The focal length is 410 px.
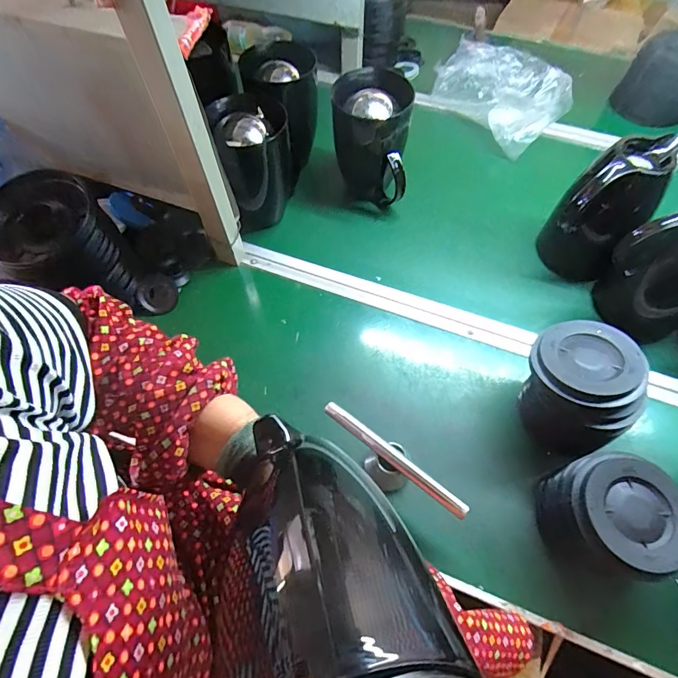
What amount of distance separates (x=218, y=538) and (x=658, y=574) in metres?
0.432

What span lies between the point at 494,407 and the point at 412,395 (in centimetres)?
11.6

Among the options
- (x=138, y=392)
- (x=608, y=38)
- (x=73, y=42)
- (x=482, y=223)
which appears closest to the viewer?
(x=138, y=392)

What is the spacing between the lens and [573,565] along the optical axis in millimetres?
495

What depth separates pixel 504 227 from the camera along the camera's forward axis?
76.3cm

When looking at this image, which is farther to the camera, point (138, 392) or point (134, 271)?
point (134, 271)

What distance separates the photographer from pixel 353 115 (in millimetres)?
652

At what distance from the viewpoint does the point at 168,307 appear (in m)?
0.663

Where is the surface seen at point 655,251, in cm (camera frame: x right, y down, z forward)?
(43.7, -12.1, 56.3)

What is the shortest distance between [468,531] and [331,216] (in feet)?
1.822

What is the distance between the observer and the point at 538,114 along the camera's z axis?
0.800 meters

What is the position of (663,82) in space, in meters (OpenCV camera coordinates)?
(0.684, -0.542, 0.863)

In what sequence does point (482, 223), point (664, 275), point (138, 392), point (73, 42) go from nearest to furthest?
point (138, 392), point (73, 42), point (664, 275), point (482, 223)

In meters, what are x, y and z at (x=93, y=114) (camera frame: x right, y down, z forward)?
(-0.356, -0.326, 0.592)

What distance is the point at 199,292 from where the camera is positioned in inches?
26.59

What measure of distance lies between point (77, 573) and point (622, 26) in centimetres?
170.7

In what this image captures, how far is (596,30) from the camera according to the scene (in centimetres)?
120.7

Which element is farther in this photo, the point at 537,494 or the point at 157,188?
the point at 157,188

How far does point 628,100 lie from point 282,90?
0.793 metres

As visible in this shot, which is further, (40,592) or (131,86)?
(131,86)

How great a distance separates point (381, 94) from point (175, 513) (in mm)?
664

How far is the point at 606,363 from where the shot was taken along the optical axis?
1.562 ft

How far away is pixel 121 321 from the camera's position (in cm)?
37.4
